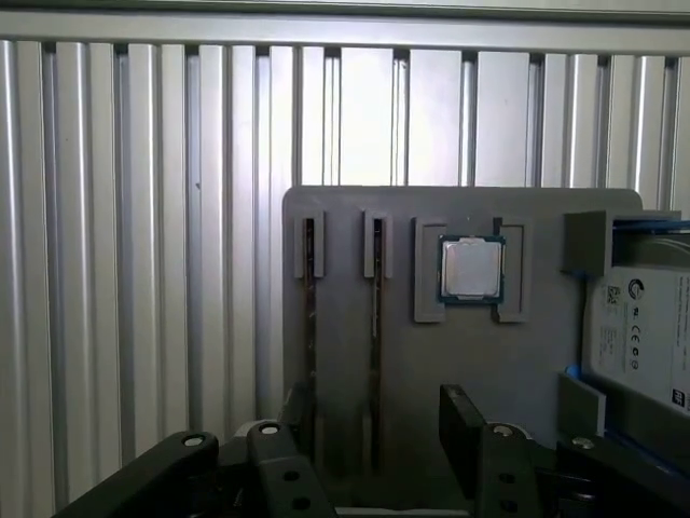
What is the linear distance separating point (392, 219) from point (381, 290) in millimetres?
38

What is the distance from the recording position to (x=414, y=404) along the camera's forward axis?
0.804 feet

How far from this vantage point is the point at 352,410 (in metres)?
0.244

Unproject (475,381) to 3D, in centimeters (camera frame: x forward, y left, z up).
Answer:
(24.5, -7.5, -6.8)

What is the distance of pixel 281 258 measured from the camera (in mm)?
242

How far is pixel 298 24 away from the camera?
23.8 centimetres

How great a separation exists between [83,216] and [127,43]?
0.100m

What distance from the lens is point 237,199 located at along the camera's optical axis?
0.793 ft

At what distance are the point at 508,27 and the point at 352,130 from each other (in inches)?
4.21

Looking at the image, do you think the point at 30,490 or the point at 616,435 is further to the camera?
the point at 30,490

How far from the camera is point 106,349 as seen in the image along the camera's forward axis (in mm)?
245

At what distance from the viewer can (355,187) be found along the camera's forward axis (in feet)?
0.778

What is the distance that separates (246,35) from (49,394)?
23.5 centimetres

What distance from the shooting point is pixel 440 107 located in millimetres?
241

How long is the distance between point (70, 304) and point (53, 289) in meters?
0.013

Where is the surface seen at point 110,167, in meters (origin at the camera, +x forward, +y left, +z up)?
(0.239, 0.133, 0.054)

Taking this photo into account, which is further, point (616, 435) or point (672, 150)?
point (672, 150)

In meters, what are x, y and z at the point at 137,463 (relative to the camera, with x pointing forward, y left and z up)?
(0.089, 0.044, -0.042)

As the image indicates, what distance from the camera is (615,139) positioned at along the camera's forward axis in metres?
0.245

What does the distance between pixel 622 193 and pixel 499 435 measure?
20.3 centimetres

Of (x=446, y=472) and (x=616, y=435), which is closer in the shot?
(x=616, y=435)
